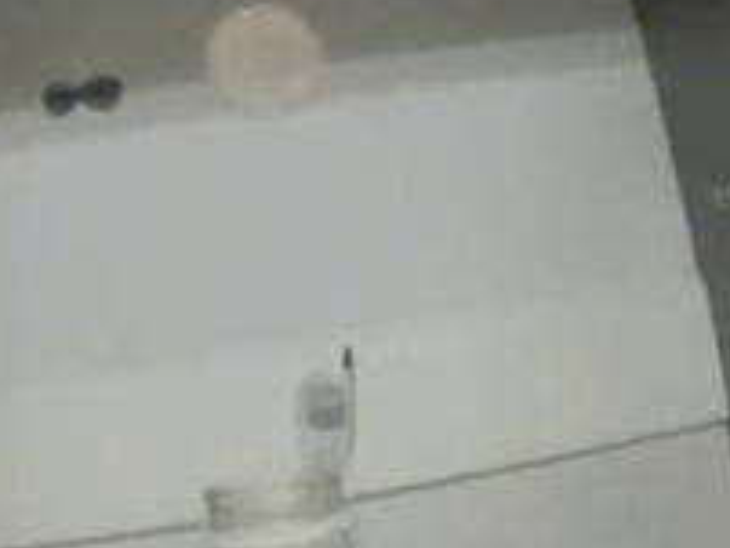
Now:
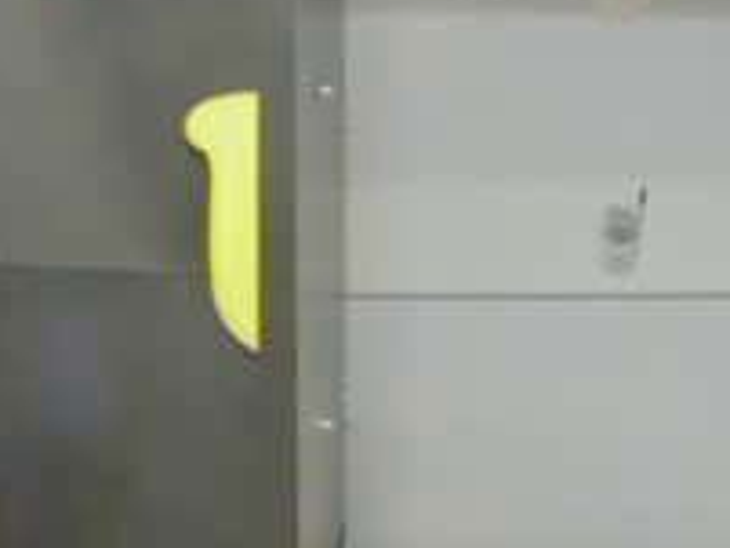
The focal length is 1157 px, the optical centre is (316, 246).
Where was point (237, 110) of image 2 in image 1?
out of view
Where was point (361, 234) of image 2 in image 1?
out of view
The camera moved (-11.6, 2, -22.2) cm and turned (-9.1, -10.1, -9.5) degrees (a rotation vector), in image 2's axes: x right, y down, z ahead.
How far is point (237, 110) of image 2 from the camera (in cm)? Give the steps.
In image 1: out of view, so can't triangulate
Depth ≈ 123.9 cm
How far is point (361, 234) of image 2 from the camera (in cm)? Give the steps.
In image 1: out of view, so can't triangulate
Depth ≈ 80.3 cm
